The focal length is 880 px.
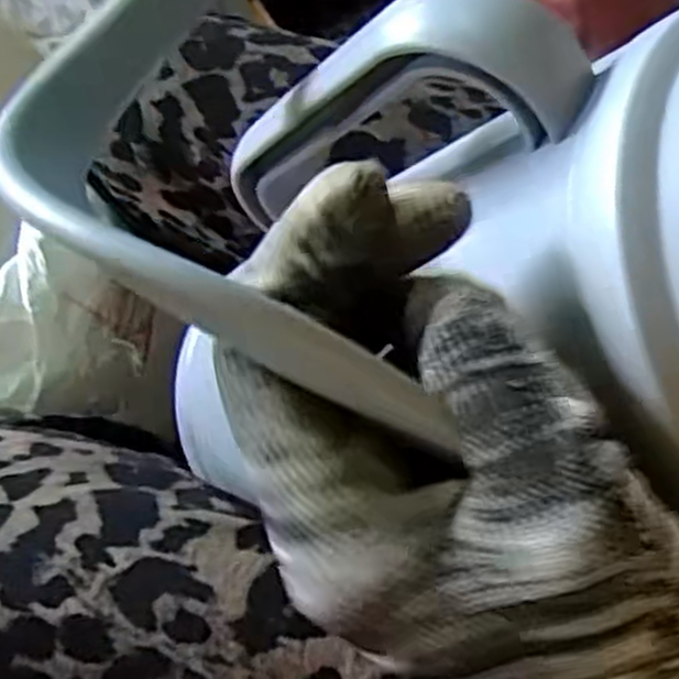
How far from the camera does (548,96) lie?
196mm

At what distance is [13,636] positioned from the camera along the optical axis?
0.36 metres

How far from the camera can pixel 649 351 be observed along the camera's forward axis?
6.93 inches

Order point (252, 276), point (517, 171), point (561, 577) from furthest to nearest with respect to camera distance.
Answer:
point (517, 171) > point (252, 276) > point (561, 577)

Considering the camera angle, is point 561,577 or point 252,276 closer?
point 561,577

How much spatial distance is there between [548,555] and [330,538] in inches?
1.55

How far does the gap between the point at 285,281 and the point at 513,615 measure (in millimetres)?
75

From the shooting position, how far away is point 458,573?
0.16 meters

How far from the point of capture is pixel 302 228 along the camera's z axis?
17.8 cm

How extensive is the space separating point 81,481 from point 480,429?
0.27m

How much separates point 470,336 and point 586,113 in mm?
68

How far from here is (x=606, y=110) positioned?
0.19 meters

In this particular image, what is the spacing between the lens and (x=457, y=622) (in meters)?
0.16

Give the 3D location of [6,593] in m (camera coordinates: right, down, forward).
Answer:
(-0.122, 0.092, 0.367)

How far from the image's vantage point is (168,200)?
47.3 centimetres

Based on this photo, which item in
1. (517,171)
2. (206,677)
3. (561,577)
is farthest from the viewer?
(206,677)

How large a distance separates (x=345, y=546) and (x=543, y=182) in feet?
0.32

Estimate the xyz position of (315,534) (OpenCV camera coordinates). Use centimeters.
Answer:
(-0.3, 3.5, 16.8)

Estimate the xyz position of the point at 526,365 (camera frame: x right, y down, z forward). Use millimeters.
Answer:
(35, 5, 164)

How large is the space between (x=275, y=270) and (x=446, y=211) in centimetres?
3.8

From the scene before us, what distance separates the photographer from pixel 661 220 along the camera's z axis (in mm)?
172

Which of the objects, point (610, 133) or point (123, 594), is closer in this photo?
point (610, 133)
